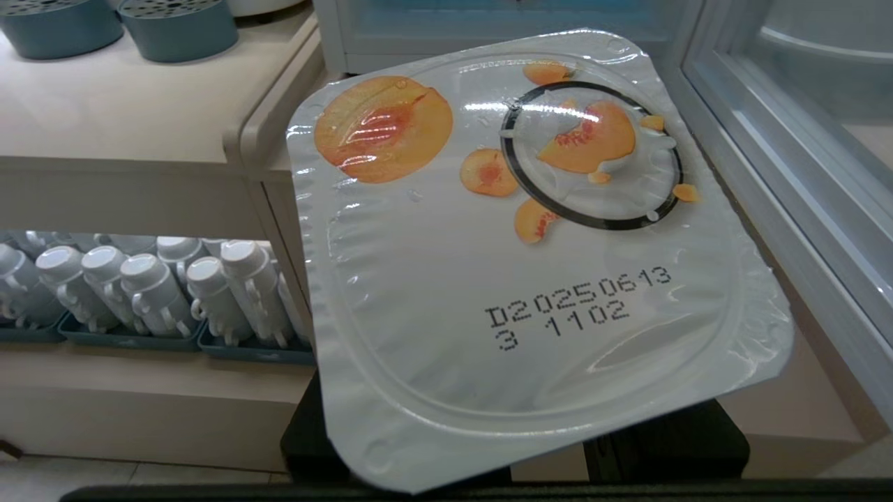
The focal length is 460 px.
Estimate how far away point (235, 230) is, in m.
0.47
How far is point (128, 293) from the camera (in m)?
0.76
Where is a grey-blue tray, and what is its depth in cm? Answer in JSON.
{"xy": [122, 339], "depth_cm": 82.5}
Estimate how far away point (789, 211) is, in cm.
26.7
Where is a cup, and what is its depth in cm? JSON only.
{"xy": [60, 270], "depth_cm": 75.8}
